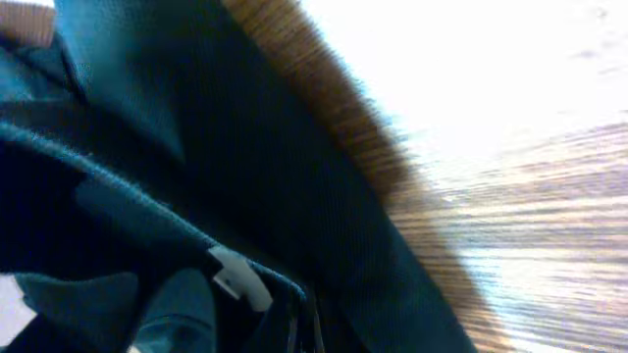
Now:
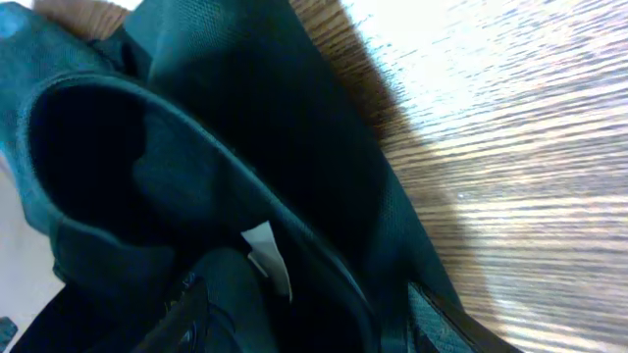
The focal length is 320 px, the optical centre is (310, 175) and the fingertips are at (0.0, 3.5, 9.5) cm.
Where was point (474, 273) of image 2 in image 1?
[473, 284]
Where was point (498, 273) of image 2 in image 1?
[502, 285]
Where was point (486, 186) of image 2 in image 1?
[478, 189]
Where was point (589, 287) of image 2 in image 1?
[612, 303]
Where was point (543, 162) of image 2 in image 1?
[546, 158]
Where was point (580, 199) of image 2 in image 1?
[596, 201]
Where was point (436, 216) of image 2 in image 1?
[422, 223]
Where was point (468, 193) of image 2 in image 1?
[457, 197]
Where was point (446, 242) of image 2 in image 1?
[438, 251]
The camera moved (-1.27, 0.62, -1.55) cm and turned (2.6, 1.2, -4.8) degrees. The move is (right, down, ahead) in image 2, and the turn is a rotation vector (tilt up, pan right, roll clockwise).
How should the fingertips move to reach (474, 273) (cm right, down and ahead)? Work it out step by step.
Match in image 1: (473, 284)
Lens distortion: small
Without the rotation = (473, 284) rotated by (-2.6, -1.2, 4.8) degrees = (457, 312)
Parallax in y = 312 − 273 = 39 px
Pixels from centre = 312 − 175 = 137 px
Depth = (focal length × move down − pixels from centre × move ahead) / parallax = (320 × 0.62 − 137 × (-1.55)) / 39 = (198.4 − (-212.35)) / 39 = 410.75 / 39 = 10.5 cm
Right of the camera = (x − centre x) × depth / focal length = (474 − 310) × 10.5 / 320 = 5.4 cm
Down from the camera = (y − centre y) × depth / focal length = (273 − 175) × 10.5 / 320 = 3.2 cm
Offset = (right, down, depth) − fingertips = (5.4, 3.2, 10.5) − (0.0, 3.5, 9.5) = (5.4, -0.3, 1.0) cm
Between the fingers? no
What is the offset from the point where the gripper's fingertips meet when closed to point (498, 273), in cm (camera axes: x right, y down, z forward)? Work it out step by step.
Match in image 1: (502, 285)
Lens distortion: small
Without the rotation = (502, 285) rotated by (-2.6, -1.2, 4.8) degrees = (486, 316)
Parallax in y = 316 − 273 = 43 px
Pixels from centre = 316 − 175 = 141 px
Depth = (focal length × move down − pixels from centre × move ahead) / parallax = (320 × 0.62 − 141 × (-1.55)) / 43 = (198.4 − (-218.55)) / 43 = 416.95 / 43 = 9.7 cm
Right of the camera = (x − centre x) × depth / focal length = (498 − 310) × 9.7 / 320 = 5.7 cm
Down from the camera = (y − centre y) × depth / focal length = (273 − 175) × 9.7 / 320 = 3.0 cm
Offset = (right, down, depth) − fingertips = (5.7, 3.0, 9.7) − (0.0, 3.5, 9.5) = (5.7, -0.5, 0.2) cm
Between the fingers? no
